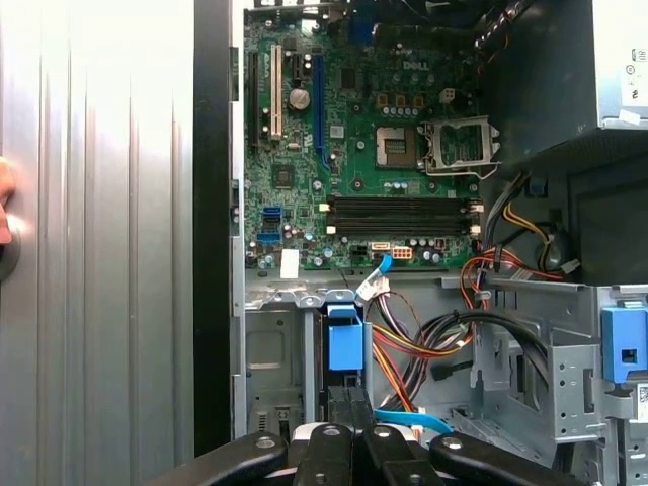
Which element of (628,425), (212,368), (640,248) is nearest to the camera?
(212,368)

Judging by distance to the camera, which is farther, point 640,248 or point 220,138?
point 640,248

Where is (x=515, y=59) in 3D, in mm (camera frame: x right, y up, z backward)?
(169, 166, -348)

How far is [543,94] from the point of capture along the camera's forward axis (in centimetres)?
31.5

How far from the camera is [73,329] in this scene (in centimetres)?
36.7

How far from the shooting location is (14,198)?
36.1 cm

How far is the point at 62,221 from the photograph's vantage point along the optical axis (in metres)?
0.367

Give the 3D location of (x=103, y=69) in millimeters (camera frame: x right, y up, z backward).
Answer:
(-209, 170, -375)

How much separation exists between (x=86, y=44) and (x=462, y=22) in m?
0.347

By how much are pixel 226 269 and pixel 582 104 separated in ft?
0.871

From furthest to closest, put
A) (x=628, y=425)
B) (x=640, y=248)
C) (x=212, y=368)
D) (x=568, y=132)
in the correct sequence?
1. (x=640, y=248)
2. (x=568, y=132)
3. (x=628, y=425)
4. (x=212, y=368)

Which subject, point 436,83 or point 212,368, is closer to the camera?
point 212,368

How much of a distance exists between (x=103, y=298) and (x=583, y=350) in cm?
39.0

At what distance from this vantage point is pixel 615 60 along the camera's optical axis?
26.6cm

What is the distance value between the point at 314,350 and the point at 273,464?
0.146 meters

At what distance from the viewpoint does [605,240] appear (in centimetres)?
37.6

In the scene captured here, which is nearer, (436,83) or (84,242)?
(84,242)

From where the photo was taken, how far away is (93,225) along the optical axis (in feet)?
1.219

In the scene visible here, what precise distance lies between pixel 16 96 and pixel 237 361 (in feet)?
1.118

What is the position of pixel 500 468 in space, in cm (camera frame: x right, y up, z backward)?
(4.2, -5.3, -9.5)

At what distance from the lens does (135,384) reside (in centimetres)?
37.3

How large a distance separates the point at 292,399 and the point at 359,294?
0.134 m

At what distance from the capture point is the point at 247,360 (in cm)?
38.1
